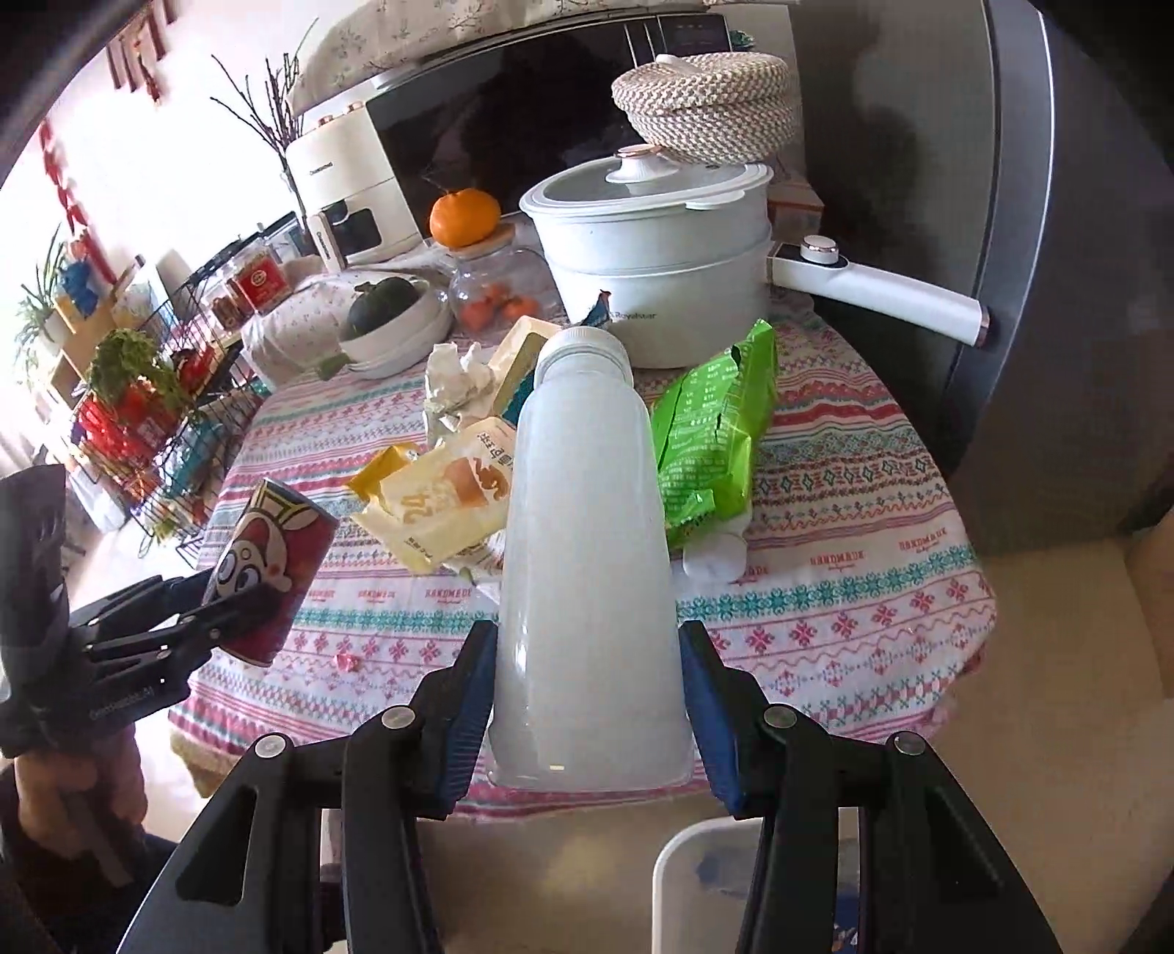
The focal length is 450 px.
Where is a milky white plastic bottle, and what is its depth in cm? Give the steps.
Location: (587, 557)
Edge pixels: (503, 570), (667, 552)
Size in pixels = sqrt((667 - 503)^2 + (570 - 552)^2) = 165 px
Real size: about 4.3 cm
Depth = focal length * real size / size in pixels = 450 * 4.3 / 165 = 11.7 cm
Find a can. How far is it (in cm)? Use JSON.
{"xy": [271, 557], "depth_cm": 16.8}
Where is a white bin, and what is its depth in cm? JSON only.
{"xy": [704, 881], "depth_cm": 23.0}
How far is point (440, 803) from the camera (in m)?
0.061
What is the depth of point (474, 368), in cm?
38.4
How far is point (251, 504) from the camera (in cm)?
17.0
